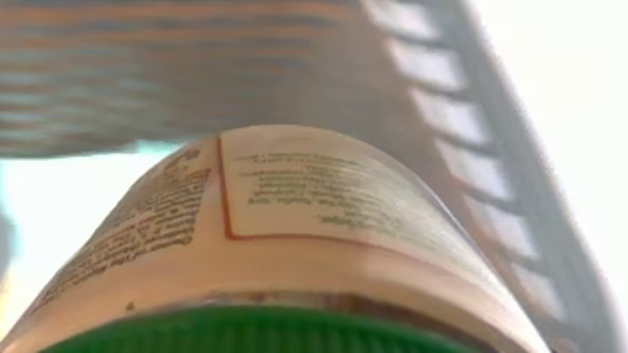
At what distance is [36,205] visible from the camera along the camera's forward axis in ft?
1.303

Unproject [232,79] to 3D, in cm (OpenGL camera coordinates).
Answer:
(-5.7, 6.8, -39.8)

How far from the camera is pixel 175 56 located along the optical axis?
33.6 centimetres

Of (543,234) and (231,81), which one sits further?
(231,81)

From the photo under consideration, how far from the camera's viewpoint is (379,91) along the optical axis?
0.380m

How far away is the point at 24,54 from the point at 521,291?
0.975ft

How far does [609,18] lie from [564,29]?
3.6cm

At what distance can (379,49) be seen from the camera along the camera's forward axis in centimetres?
36.4

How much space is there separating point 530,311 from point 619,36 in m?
0.284

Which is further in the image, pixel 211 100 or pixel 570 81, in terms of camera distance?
pixel 570 81

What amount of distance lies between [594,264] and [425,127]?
11.8cm

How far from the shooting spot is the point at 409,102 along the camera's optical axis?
368mm

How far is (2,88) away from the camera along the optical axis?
295mm

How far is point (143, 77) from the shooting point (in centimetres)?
34.7

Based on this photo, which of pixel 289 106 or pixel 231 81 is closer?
pixel 231 81

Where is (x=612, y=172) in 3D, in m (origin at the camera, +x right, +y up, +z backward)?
(0.260, 0.005, -0.533)

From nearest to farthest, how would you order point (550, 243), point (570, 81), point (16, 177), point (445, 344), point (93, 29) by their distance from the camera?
point (445, 344)
point (93, 29)
point (550, 243)
point (16, 177)
point (570, 81)

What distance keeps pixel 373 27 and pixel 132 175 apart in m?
0.220

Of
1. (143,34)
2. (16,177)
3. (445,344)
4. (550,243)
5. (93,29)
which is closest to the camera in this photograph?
(445,344)

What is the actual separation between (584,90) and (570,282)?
26.9 centimetres

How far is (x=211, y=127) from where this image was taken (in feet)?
1.559

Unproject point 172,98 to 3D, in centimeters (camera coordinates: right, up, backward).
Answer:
(-9.9, 5.4, -39.2)

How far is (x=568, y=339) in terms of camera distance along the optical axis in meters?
0.323
